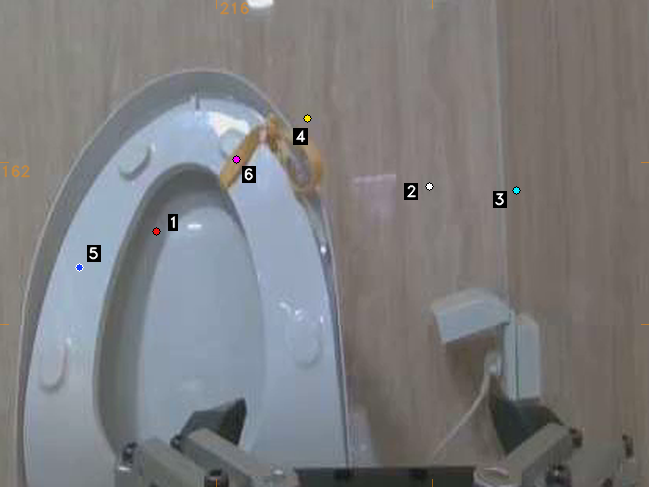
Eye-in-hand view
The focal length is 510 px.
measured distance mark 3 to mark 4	375 mm
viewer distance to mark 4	923 mm
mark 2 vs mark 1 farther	Mark 2
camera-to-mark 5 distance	620 mm
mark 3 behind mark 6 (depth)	214 mm
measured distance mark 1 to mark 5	93 mm
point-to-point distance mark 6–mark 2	418 mm
